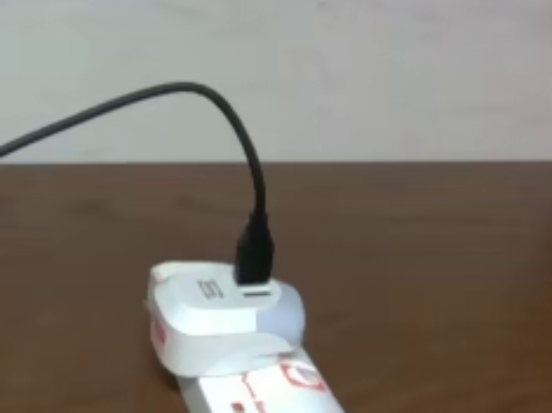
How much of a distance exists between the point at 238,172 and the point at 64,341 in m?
0.27

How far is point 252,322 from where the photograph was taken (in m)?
0.35

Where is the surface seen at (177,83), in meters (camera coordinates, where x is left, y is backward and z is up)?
(0.077, -0.599, 0.095)

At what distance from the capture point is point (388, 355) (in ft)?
1.41

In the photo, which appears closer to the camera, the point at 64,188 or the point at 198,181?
the point at 64,188

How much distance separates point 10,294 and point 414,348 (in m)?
0.23

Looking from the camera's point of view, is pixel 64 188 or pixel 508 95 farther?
pixel 508 95

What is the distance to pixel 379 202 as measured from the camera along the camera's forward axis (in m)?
0.60

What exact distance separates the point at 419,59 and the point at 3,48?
13.43 inches

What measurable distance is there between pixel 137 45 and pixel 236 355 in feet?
1.06

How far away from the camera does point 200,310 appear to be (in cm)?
34.5

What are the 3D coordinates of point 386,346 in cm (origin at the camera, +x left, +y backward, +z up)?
(-5.7, -43.7, -7.7)

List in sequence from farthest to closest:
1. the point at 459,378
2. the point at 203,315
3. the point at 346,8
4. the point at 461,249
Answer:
1. the point at 346,8
2. the point at 461,249
3. the point at 459,378
4. the point at 203,315

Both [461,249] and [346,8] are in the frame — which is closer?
[461,249]

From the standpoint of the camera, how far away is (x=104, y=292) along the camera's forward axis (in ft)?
1.43

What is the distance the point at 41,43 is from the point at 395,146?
0.32 metres

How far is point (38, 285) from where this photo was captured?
43.1 centimetres

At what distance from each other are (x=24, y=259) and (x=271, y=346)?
18.9 centimetres

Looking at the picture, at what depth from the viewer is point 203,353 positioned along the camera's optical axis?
13.52 inches

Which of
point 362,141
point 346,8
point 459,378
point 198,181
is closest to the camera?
point 459,378

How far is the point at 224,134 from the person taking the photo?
65.3cm

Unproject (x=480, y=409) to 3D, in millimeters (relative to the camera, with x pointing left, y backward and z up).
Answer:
(-97, -400, -100)

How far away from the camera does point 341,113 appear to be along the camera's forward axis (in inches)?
26.93
